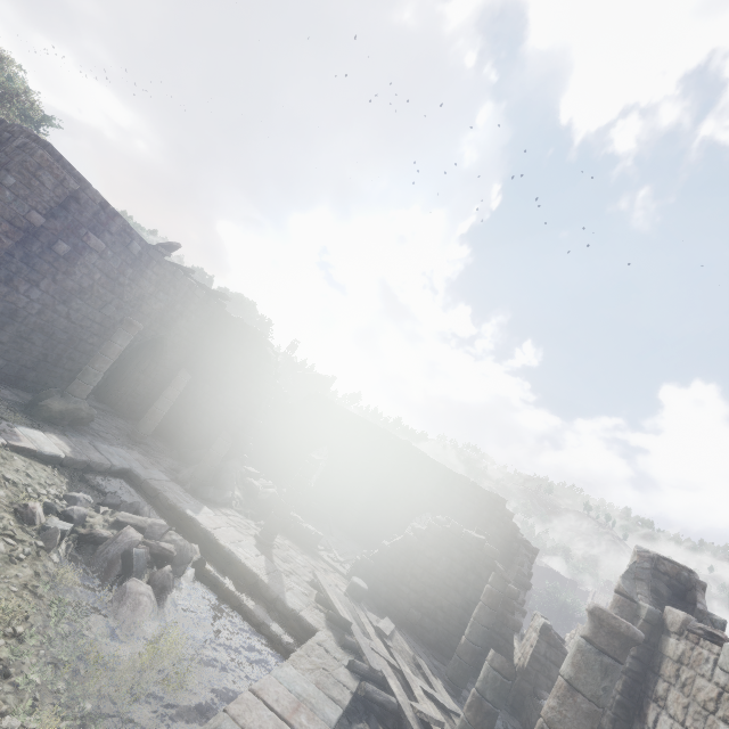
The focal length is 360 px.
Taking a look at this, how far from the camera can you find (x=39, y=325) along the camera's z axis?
12.5 m

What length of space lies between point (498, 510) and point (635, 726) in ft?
53.0

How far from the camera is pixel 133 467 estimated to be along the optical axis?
10.9 metres

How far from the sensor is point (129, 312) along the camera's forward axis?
1515cm

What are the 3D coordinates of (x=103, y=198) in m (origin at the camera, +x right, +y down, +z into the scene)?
(-8.93, -5.66, 12.45)

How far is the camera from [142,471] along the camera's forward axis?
434 inches

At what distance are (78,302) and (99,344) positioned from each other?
2.02 metres

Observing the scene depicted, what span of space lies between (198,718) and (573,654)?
5.13 metres

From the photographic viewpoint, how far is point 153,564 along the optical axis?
7551 millimetres

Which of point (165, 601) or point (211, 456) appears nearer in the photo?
point (165, 601)

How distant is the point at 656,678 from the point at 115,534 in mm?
10622

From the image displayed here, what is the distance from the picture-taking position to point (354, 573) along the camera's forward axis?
13.9 metres

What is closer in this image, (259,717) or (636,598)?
(259,717)

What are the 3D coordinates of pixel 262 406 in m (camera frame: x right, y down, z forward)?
(-4.88, 1.99, 17.45)

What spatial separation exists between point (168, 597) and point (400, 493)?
60.1 ft

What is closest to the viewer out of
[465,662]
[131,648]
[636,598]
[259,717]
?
[259,717]

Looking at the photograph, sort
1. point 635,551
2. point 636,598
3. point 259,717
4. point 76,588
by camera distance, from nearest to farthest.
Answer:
point 259,717 < point 76,588 < point 636,598 < point 635,551

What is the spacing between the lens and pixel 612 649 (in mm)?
4297

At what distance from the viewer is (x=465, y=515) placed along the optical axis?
22.7m

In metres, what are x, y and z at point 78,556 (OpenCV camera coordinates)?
(-5.16, 3.46, 6.56)

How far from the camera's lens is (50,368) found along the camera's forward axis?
44.2 feet

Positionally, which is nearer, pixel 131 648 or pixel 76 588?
pixel 131 648

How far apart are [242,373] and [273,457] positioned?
33.4 feet
